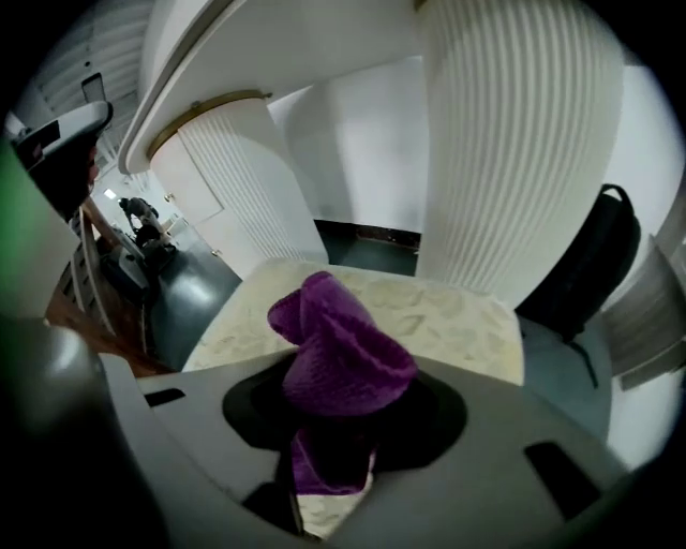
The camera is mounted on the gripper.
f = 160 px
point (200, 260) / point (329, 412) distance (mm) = 2011
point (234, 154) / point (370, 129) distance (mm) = 466
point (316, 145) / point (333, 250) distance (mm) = 527
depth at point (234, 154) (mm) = 293
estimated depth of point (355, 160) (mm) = 596
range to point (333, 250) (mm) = 891
